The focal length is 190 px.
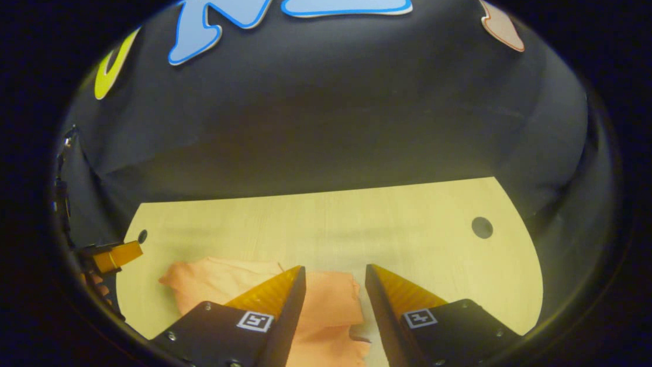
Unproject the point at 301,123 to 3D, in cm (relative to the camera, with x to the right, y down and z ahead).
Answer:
(-3.7, -10.1, 26.3)

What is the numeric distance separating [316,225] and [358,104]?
0.787 feet

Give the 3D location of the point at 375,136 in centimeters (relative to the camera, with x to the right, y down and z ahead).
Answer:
(7.8, -8.4, 28.1)

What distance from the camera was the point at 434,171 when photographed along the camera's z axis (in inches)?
13.42

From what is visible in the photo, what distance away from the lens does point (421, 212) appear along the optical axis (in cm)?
32.4

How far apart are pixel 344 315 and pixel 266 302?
0.615ft

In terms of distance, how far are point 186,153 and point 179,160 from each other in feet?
0.118

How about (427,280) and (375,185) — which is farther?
(375,185)

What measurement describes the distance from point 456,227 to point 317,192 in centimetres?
29.5

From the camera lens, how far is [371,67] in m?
0.190

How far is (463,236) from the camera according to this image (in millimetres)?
265

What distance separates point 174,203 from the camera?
16.47 inches

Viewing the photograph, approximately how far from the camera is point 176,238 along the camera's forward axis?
324 millimetres

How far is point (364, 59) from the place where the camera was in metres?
0.182

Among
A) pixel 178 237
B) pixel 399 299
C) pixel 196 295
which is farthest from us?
pixel 178 237

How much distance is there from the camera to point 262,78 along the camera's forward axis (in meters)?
0.203

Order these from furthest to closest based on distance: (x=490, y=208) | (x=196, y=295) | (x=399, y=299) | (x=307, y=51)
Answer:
(x=490, y=208) → (x=196, y=295) → (x=307, y=51) → (x=399, y=299)

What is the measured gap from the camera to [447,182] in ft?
1.199

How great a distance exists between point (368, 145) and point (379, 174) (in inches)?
3.30

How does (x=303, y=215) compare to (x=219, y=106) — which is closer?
(x=219, y=106)

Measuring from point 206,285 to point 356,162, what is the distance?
1.235 feet

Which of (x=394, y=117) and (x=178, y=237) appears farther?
(x=178, y=237)

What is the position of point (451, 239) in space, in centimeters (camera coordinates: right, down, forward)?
(22.4, 11.1, 26.8)
